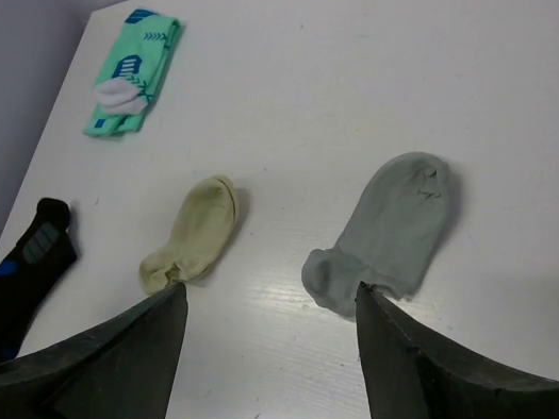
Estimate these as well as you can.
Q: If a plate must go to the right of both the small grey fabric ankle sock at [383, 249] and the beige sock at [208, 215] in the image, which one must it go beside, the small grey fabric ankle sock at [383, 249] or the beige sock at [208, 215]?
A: the small grey fabric ankle sock
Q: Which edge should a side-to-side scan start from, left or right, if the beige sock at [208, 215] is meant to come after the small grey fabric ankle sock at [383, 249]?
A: right
